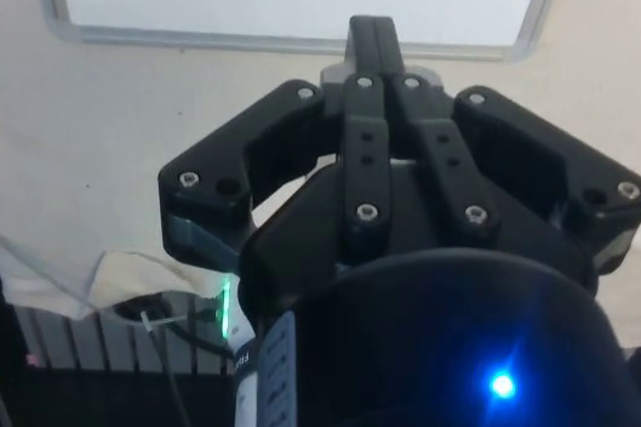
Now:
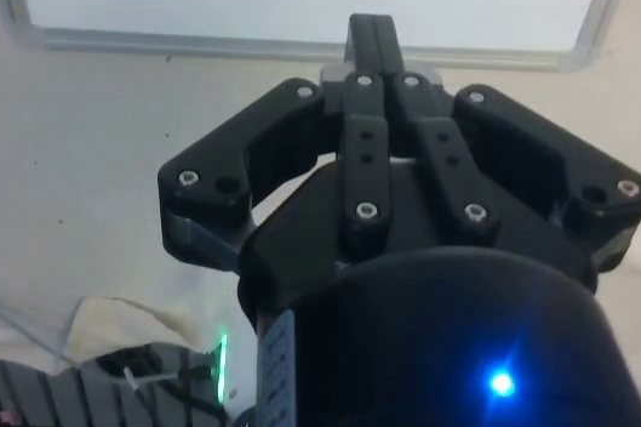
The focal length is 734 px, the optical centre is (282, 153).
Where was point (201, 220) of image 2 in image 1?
moved
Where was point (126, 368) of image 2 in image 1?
[142, 312]
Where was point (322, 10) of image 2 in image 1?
[311, 11]
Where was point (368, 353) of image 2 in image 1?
on the gripper
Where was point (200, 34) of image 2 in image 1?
[210, 30]
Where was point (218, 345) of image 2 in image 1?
[222, 291]
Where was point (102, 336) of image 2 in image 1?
[121, 285]
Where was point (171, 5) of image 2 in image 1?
[186, 7]
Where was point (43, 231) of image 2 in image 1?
[72, 194]
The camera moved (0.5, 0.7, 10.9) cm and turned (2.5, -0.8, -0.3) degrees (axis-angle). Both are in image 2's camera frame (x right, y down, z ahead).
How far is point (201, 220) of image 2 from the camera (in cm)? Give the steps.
In image 1: it moved, so can't triangulate
Depth by eye: about 16.1 cm
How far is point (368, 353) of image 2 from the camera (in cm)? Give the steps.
In image 1: it moves with the camera, so can't triangulate
Depth by eye: about 10.9 cm
